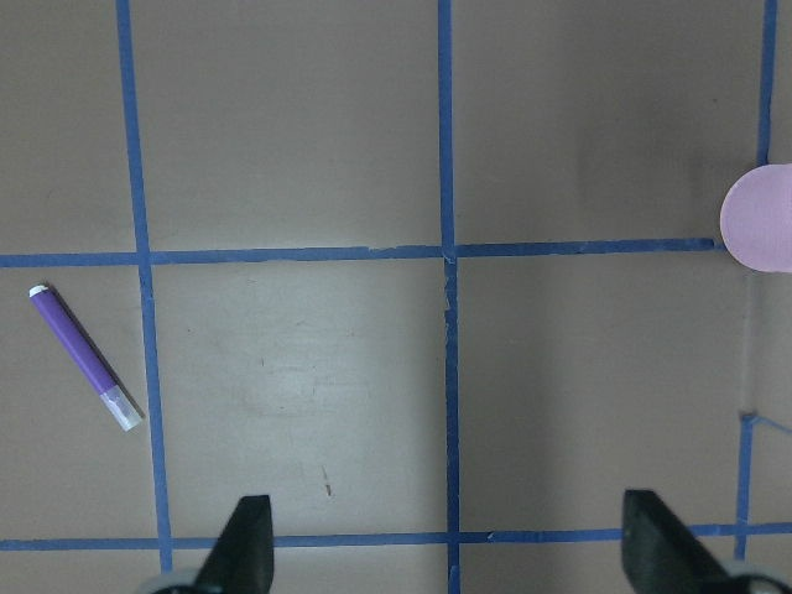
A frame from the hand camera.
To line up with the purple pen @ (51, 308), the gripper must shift left.
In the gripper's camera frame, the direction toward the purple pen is up.
